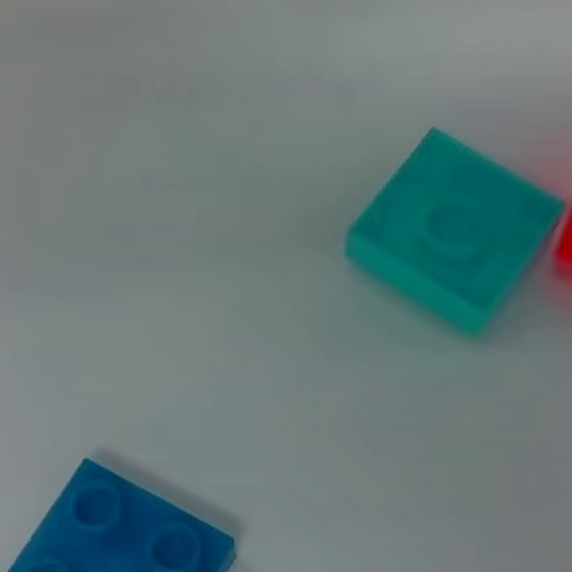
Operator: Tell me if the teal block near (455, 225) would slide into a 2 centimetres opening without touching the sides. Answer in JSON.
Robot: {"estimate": false}
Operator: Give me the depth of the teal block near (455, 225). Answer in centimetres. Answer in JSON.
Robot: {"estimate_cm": 22.7}
